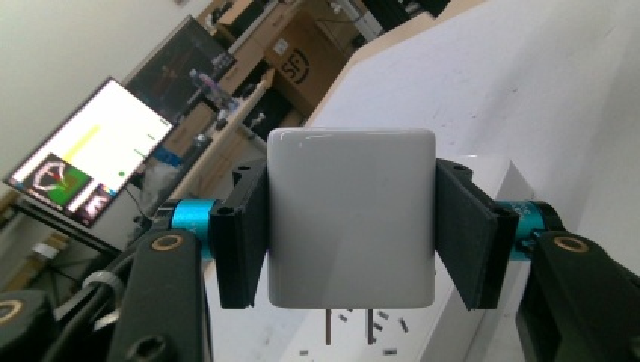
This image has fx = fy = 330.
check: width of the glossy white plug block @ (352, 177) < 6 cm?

Yes.

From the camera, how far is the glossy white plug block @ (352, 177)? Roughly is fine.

Approximately 0.08 m.

